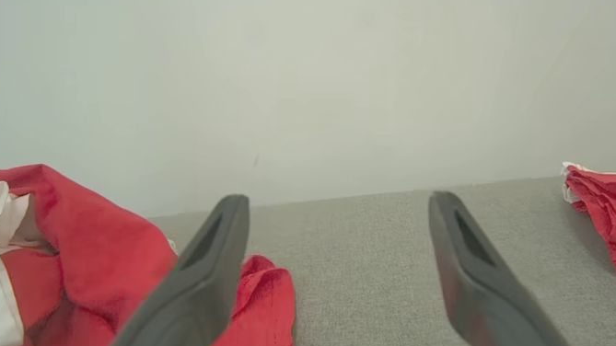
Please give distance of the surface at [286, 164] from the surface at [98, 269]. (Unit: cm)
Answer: 36 cm
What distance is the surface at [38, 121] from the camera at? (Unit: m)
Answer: 0.68 m
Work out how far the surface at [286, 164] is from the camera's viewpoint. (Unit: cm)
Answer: 67 cm
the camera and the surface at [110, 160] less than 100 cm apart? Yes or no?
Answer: yes
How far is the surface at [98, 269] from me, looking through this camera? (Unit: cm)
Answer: 33 cm
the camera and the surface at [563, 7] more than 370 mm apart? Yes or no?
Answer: yes
